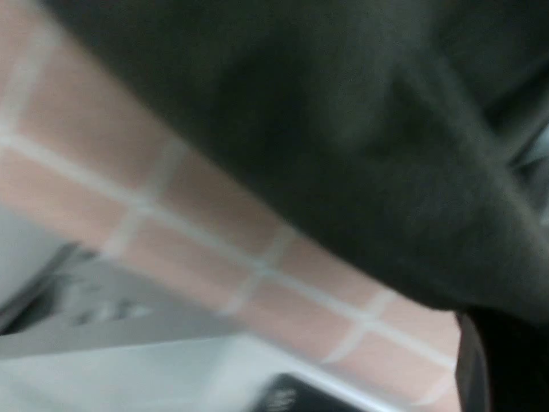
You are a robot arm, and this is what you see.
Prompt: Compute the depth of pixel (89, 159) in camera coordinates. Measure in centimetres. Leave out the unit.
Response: 17.1

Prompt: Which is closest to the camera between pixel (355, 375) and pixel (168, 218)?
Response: pixel (168, 218)

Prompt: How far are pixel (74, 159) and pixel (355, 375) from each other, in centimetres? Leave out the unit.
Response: 13.2

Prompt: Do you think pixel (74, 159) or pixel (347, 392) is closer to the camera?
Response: pixel (74, 159)

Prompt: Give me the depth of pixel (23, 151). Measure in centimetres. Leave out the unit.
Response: 17.0

